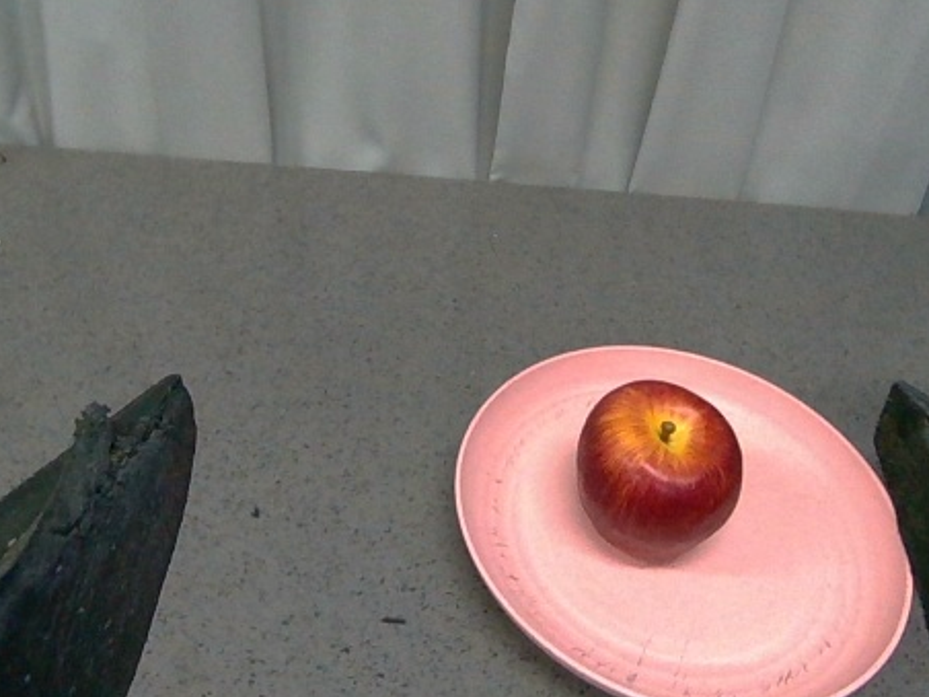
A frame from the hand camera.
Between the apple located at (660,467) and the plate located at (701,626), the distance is 7.8 centimeters.
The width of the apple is 8.1 centimeters.
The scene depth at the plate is 38.2 centimeters.
